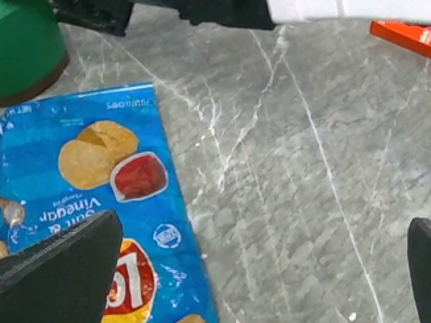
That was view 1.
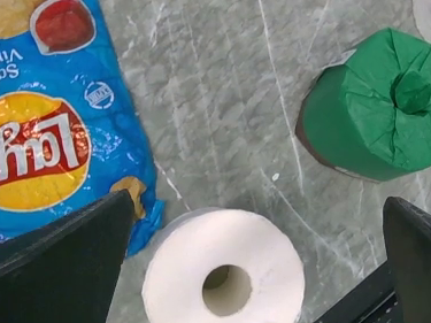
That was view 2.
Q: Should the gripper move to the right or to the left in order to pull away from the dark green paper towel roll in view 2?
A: left
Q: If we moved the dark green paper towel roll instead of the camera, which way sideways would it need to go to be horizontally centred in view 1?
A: right
